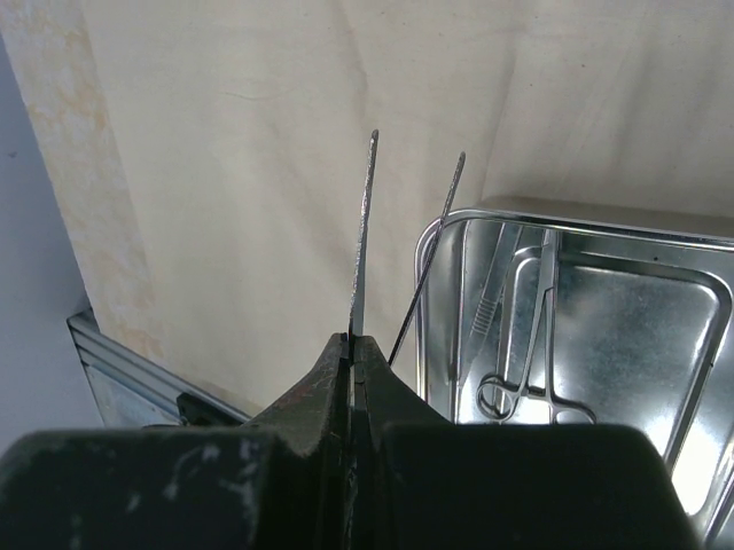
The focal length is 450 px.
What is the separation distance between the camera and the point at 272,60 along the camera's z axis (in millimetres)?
247

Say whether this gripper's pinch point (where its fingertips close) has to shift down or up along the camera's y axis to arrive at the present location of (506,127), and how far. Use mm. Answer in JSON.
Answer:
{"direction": "up", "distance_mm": 88}

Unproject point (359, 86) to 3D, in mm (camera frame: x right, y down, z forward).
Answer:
(-4, -98, 228)

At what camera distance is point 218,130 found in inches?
11.44

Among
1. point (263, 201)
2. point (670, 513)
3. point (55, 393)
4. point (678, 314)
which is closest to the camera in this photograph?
point (670, 513)

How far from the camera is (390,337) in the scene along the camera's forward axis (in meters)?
0.29

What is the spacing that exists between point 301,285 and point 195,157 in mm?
116

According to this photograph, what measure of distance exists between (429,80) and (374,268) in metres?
0.11

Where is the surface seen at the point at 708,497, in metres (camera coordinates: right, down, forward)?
(0.174, 0.112, 0.227)

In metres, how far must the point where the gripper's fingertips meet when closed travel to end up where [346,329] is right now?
0.16

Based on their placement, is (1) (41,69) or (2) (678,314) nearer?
(2) (678,314)

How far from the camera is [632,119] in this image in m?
0.17

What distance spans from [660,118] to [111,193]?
0.40m

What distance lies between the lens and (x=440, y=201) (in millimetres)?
233

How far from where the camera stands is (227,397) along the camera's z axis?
0.44m

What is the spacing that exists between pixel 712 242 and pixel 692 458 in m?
0.14

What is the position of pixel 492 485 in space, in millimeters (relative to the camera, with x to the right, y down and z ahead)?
(9, 15, 31)

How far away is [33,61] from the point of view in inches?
14.55

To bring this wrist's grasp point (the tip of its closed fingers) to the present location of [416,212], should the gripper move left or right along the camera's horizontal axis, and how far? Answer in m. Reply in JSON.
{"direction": "right", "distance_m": 0.031}

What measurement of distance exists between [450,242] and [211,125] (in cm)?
17.5

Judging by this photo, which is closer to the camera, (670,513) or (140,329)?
(670,513)

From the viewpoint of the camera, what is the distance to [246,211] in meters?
0.31

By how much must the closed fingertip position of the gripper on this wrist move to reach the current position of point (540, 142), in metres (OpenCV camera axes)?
(0.080, -0.080, 0.047)

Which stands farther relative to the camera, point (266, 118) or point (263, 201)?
point (263, 201)

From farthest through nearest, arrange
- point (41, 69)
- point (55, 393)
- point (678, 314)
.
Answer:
1. point (55, 393)
2. point (41, 69)
3. point (678, 314)

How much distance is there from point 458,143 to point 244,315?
227 millimetres

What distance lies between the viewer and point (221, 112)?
28.3 cm
